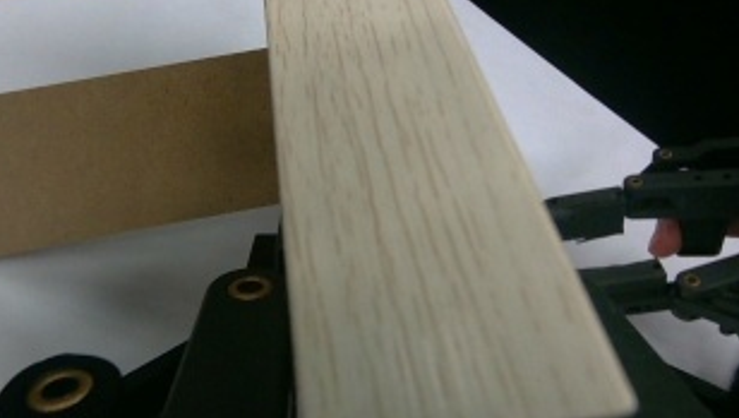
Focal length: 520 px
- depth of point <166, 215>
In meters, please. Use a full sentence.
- The camera sees point <166, 215> at a depth of 0.197 m.
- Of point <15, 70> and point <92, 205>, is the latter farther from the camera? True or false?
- False
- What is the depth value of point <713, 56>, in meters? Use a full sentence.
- The camera sees point <713, 56> at a depth of 0.821 m.
